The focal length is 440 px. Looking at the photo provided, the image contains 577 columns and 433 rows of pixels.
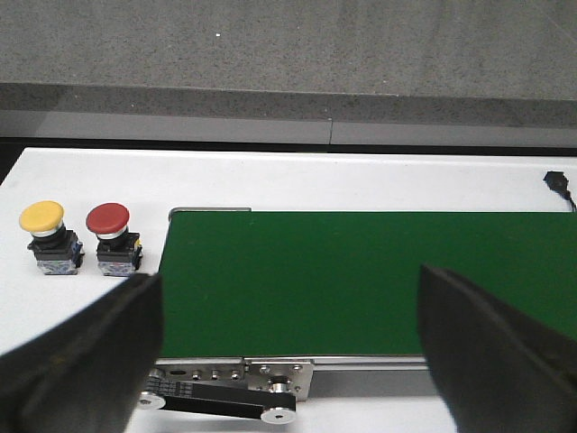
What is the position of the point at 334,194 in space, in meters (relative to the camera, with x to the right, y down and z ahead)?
(0.056, -0.003, 0.558)

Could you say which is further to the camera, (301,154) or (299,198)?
(301,154)

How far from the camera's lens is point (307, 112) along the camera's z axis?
1.873ft

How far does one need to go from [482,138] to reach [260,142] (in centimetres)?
30.7

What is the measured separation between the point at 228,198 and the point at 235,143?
0.339 ft

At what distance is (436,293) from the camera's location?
10.4cm

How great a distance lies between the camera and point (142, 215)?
520 millimetres

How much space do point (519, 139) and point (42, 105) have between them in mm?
632

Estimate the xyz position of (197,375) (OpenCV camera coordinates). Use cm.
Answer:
(-6.7, 13.1, 32.6)

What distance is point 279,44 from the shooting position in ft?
2.10

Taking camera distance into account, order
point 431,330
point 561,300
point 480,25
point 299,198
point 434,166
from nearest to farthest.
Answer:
point 431,330 → point 561,300 → point 299,198 → point 434,166 → point 480,25

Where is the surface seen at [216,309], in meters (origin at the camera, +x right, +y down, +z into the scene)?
(-0.058, 0.091, 0.355)

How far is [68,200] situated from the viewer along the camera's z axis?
533mm

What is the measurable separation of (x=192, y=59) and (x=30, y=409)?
1.910 feet

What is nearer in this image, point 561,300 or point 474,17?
point 561,300

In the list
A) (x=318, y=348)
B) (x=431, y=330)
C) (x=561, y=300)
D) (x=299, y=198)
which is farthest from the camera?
(x=299, y=198)

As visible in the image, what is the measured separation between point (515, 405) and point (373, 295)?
300 mm

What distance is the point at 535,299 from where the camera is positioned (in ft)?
1.22

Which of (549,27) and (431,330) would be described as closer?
(431,330)

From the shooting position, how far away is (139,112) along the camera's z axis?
1.877 feet

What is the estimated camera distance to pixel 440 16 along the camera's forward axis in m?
0.74

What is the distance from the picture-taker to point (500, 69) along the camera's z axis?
0.61 meters

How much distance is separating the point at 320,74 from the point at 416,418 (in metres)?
0.41
